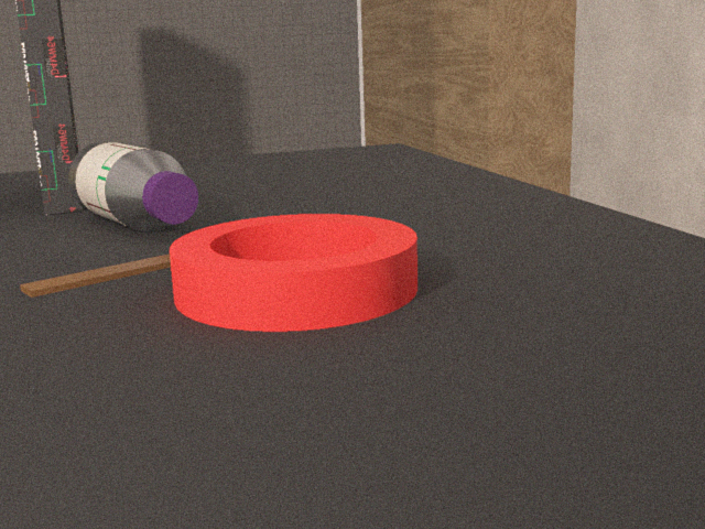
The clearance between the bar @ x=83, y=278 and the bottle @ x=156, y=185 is 3.7 cm.
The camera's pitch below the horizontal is 15 degrees.
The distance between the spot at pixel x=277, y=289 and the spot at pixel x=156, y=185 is 17.8 cm.
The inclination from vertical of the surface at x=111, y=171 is 34 degrees.
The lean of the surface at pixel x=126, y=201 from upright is 5 degrees.
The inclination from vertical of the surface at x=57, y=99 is 0 degrees.
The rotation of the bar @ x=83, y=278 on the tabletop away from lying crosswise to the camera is 40 degrees.
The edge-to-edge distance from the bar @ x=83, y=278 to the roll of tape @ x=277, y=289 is 2.6 cm.
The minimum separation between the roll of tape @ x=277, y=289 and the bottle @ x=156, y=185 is 7.6 cm.
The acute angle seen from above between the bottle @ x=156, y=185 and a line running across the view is 53 degrees.
